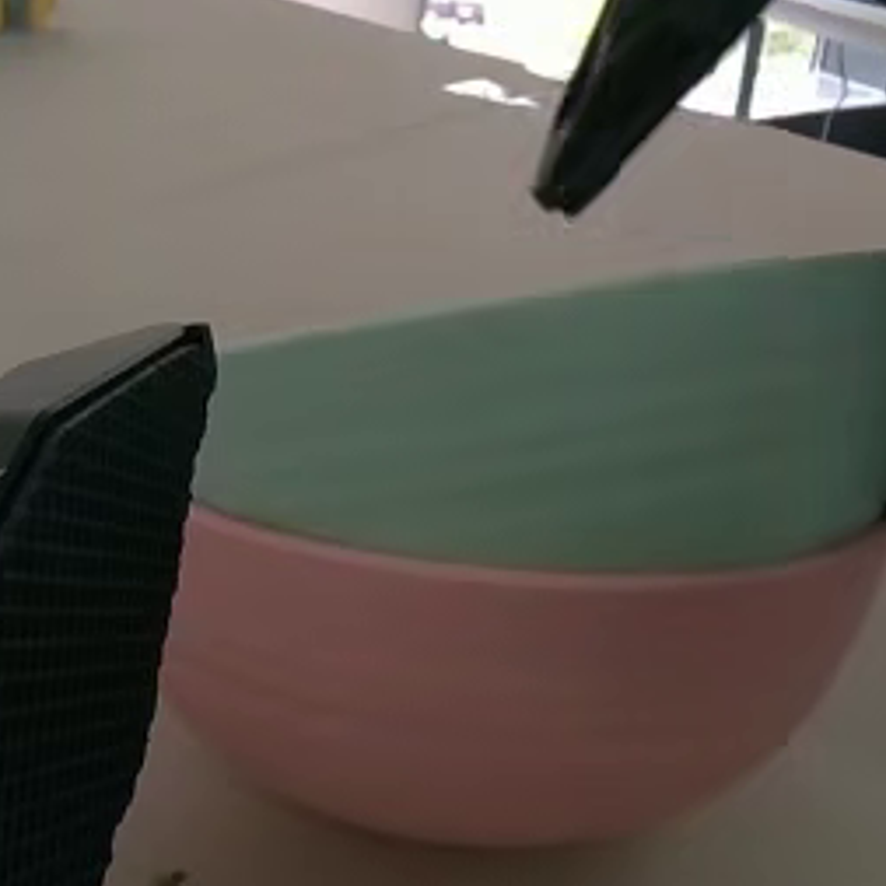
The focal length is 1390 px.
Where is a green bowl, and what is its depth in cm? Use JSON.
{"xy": [709, 418], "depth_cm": 17.3}
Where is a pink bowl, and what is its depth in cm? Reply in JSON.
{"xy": [411, 698], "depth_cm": 17.3}
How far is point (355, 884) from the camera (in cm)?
20.5
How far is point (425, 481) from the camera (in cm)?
16.3
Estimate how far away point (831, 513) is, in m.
0.184
